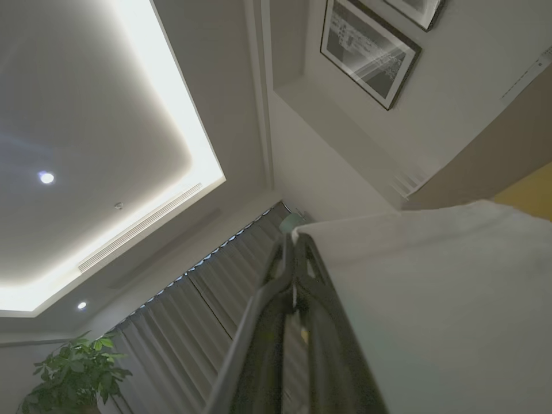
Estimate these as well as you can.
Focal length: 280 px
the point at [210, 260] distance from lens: 3.57 m
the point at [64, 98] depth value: 1.62 m
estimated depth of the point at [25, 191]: 1.88 m
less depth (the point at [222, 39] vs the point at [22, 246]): the point at [222, 39]
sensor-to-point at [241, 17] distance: 1.78 m
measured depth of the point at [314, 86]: 2.10 m
